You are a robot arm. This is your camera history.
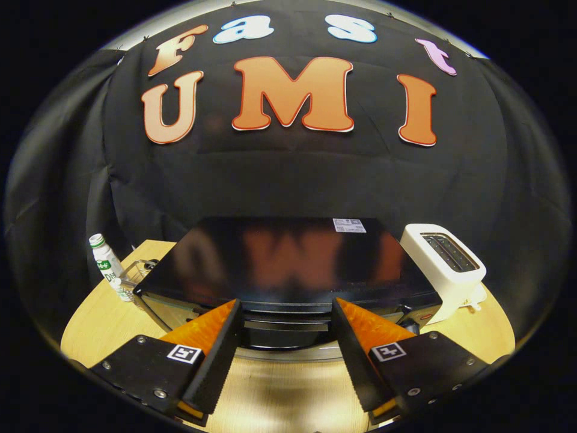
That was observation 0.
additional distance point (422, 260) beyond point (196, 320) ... 0.19m.
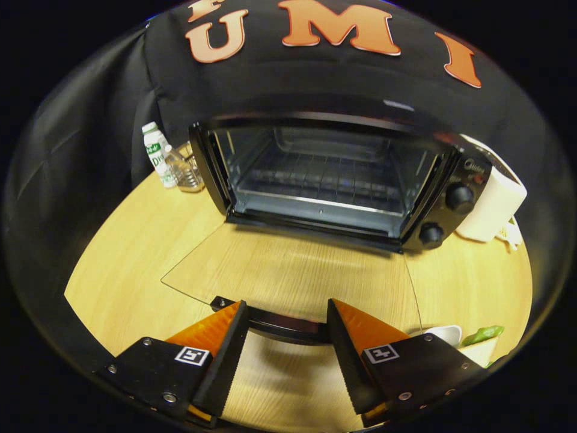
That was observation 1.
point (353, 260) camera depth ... 0.24m.
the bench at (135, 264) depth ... 0.26m.
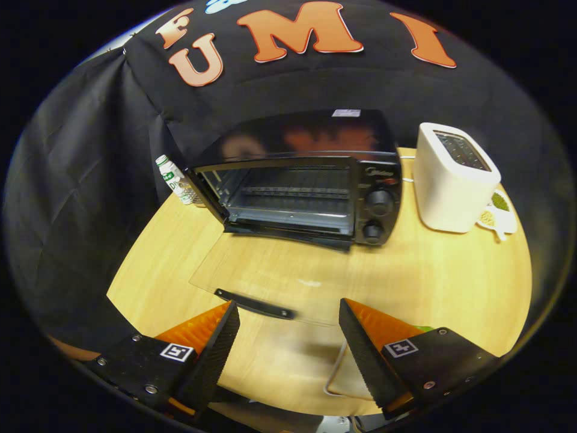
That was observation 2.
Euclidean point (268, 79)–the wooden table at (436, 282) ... 0.75m.
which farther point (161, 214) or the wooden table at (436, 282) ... Point (161, 214).
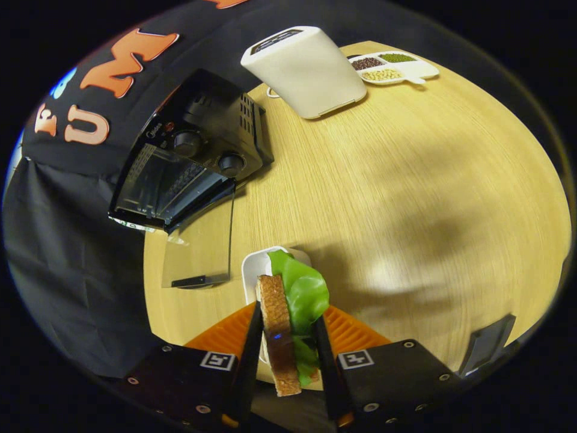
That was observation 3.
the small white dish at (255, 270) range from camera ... 0.22m.
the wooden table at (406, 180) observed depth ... 0.18m.
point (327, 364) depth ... 0.06m.
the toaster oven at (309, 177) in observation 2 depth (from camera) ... 0.40m.
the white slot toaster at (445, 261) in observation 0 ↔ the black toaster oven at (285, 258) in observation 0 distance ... 0.28m.
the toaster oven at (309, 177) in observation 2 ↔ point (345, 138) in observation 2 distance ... 0.17m.
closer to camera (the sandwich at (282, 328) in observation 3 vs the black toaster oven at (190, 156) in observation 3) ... The sandwich.
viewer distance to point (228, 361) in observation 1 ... 0.07m.
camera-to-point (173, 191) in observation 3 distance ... 0.39m.
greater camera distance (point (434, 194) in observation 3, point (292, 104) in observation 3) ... Point (292, 104) in observation 3.
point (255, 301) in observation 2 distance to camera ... 0.28m.
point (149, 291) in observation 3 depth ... 0.51m.
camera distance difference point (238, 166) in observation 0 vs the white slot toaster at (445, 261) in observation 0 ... 0.30m.
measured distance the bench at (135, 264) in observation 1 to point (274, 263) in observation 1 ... 0.25m.
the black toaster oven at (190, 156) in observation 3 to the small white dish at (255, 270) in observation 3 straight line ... 0.18m.
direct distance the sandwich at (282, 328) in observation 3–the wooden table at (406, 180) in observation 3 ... 0.19m.
